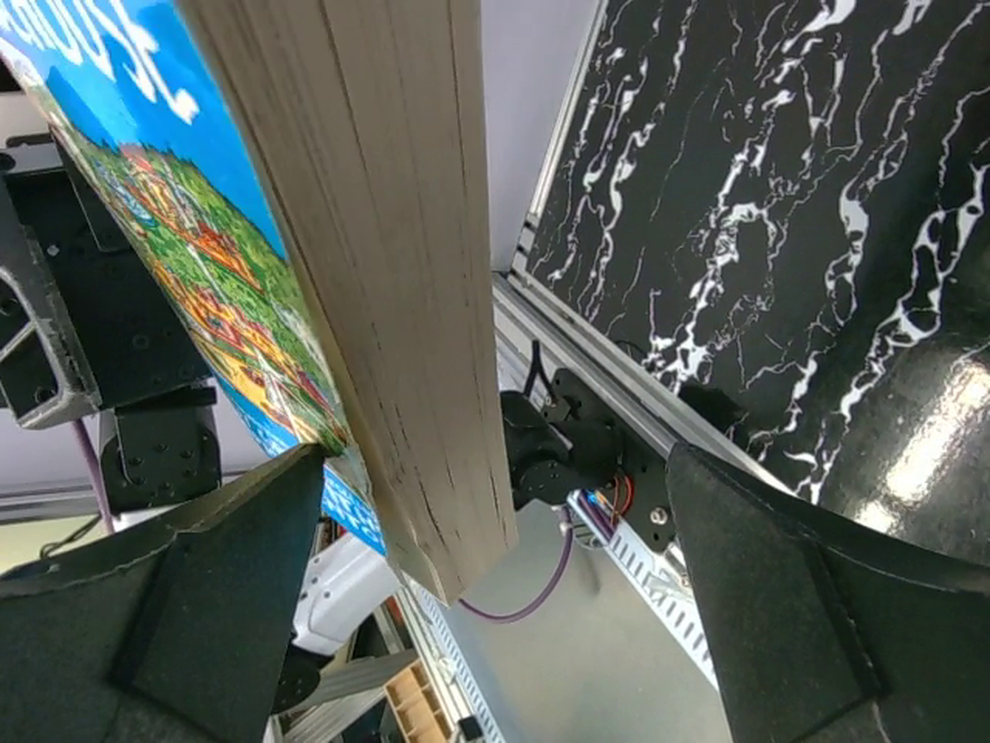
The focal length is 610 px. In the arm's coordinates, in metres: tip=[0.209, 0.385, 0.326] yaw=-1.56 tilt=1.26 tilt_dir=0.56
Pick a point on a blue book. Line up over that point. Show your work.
Blue book: pixel (115, 73)
Where the gripper would land: (493, 457)
Error right in the picture ≈ 0.037 m (as if seen from straight overhead; perspective puts the point's pixel left of the landing spot)
Error up in the picture ≈ 0.057 m
Picture right, in the arm's axes = (cos(yaw), sin(yaw)) = (cos(-1.56), sin(-1.56)) = (0.011, -1.000)
Picture up, in the arm's axes = (-sin(yaw), cos(yaw)) = (1.000, 0.011)
Move = error right * picture right + error up * picture up = 0.037 * (0.011, -1.000) + 0.057 * (1.000, 0.011) = (0.057, -0.036) m
Goal = tip + move = (0.209, 0.385) + (0.057, -0.036) = (0.266, 0.349) m
Distance to move = sqrt(0.057^2 + (-0.036)^2) = 0.067 m
Already lined up (within 0.02 m)? 0.067 >= 0.02, so no
